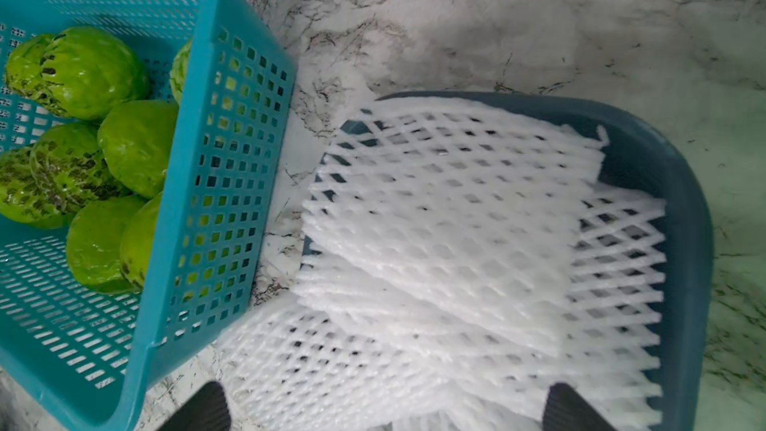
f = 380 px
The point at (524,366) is 8.0 cm above the work surface.
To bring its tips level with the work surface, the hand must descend 13.3 cm.
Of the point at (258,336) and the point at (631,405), the point at (631,405) is lower.
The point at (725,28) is 0.0 cm above the work surface.
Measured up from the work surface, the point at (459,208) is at 8.9 cm.
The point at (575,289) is 7.9 cm above the work surface.
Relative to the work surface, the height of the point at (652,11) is 0.0 cm.
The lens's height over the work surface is 22.3 cm.
